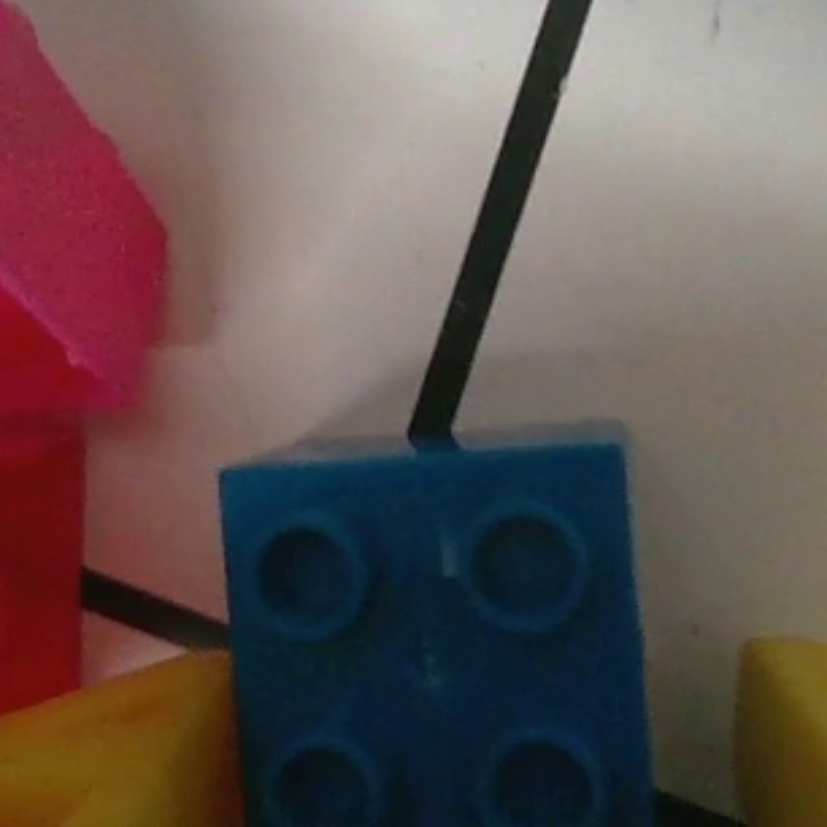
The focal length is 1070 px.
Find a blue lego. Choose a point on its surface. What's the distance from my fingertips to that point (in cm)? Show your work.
Where the fingertips would meet: at (493, 702), depth ≈ 9.3 cm
Blue lego: at (444, 690), depth ≈ 8.1 cm
Forward = object depth - fingertip depth = 8.1 - 9.3 = -1.2 cm
Right of the fingertips ≈ -0.4 cm
Down from the fingertips ≈ -0.5 cm
Total distance = sqrt(forward^2 + right^2 + down^2) = sqrt((-1.2)^2 + (-0.4)^2 + (-0.5)^2) = 1.4 cm
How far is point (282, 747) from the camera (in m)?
0.082
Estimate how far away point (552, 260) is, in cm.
9.9
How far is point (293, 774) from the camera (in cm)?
8.2
